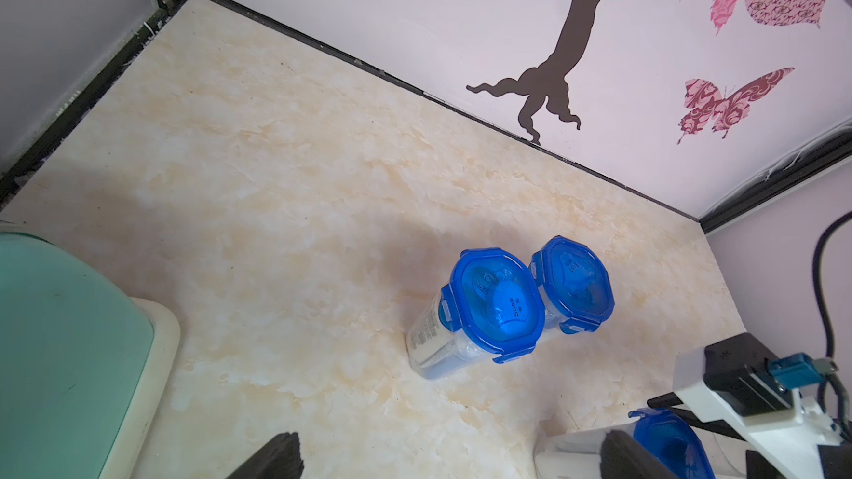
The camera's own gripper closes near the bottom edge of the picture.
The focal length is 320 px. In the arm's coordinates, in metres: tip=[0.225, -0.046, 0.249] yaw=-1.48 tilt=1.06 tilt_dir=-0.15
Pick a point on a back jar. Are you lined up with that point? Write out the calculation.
Back jar: pixel (574, 284)
Spot straight below the gripper: (342, 469)
Error right in the image ≈ 0.165 m
Error up in the image ≈ 0.134 m
Image right, in the arm's axes = (cos(yaw), sin(yaw)) = (cos(-1.48), sin(-1.48)) = (0.091, -0.996)
Image up, in the arm's axes = (-sin(yaw), cos(yaw)) = (0.996, 0.091)
Move = error right × image right + error up × image up = 0.165 × (0.091, -0.996) + 0.134 × (0.996, 0.091) = (0.148, -0.152) m
Target = tip + move = (0.225, -0.046) + (0.148, -0.152) = (0.373, -0.198) m
Length of the move = √(0.148² + (-0.152)²) = 0.212 m
Lined up (within 0.02 m)? 0.212 ≥ 0.02, so no
